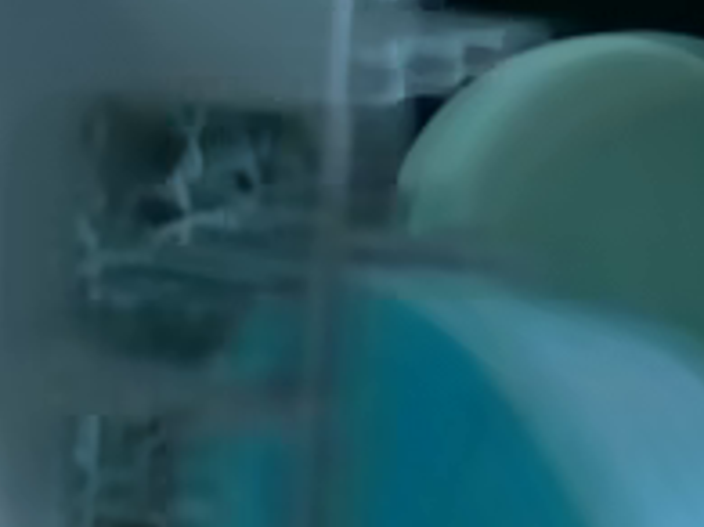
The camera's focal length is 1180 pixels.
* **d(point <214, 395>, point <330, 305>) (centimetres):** 2.1
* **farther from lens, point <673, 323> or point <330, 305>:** point <673, 323>
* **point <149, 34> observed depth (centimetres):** 14.6
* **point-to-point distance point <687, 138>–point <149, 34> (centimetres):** 18.4
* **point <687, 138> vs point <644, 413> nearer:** point <644, 413>
